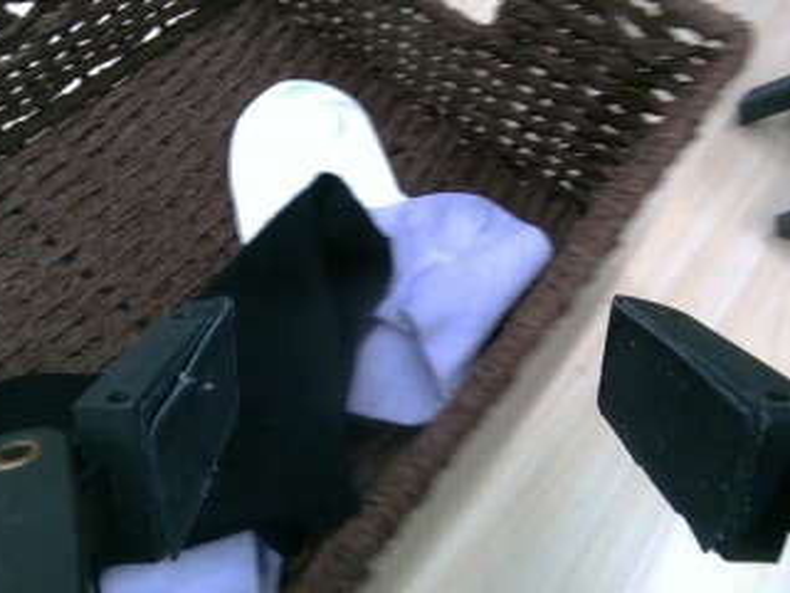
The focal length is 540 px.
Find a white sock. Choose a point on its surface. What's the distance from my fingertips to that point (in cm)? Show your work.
Where the fingertips would meet: pixel (413, 332), depth ≈ 11.4 cm
White sock: pixel (295, 137), depth ≈ 27.3 cm
Ahead = object depth - fingertip depth = 27.3 - 11.4 = 15.9 cm
Right of the fingertips ≈ -4.7 cm
Down from the fingertips ≈ -8.9 cm
Straight-line distance = sqrt(ahead^2 + right^2 + down^2) = sqrt(15.9^2 + (-4.7)^2 + (-8.9)^2) = 18.8 cm
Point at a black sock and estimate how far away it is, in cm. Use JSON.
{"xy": [307, 322], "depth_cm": 18.0}
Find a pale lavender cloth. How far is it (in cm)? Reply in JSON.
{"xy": [450, 290], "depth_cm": 21.5}
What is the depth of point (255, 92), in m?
0.29
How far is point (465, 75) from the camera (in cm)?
26.6
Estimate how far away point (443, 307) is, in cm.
20.8
